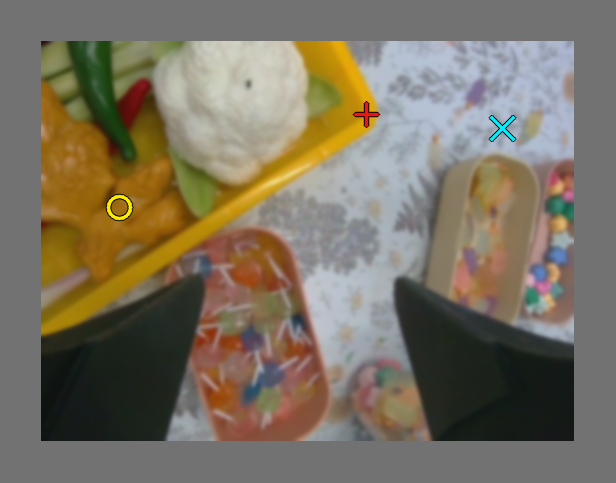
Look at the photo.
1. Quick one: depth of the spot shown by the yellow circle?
22.6 cm.
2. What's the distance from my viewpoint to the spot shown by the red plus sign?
25.5 cm.
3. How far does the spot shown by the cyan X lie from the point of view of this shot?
38.4 cm.
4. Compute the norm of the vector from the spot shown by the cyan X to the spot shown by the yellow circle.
41.5 cm.
